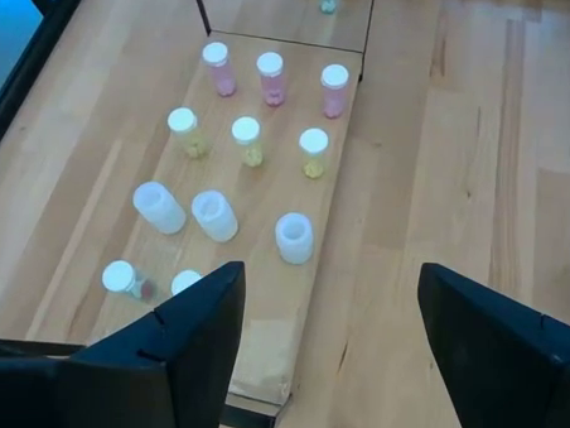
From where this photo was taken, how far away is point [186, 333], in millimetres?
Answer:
68 mm
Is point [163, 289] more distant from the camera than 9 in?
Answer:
yes
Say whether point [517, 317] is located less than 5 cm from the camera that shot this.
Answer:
no
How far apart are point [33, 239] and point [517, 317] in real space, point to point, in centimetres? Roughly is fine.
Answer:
53 cm
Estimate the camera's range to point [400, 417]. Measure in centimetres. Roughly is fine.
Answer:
39 cm
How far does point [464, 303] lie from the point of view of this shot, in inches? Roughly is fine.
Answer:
3 in
